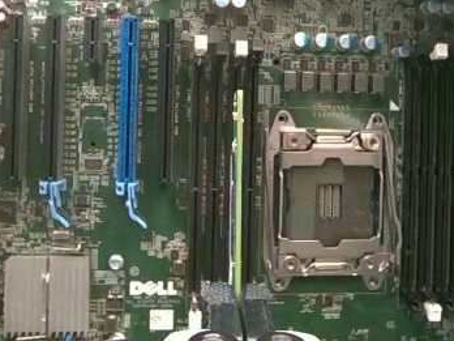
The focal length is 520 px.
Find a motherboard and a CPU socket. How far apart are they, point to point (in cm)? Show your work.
Motherboard: at (157, 124), depth ~ 28.9 cm
CPU socket: at (329, 222), depth ~ 29.5 cm
Offset in the image plane ~ 11.3 cm
Depth offset = 29.5 - 28.9 = 0.6 cm
Straight-line distance = sqrt(offset in the image plane**2 + depth offset**2) = sqrt(11.3**2 + 0.6**2) = 11.3 cm
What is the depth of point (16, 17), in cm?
27.8
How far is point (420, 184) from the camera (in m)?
0.300
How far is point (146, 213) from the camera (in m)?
0.290
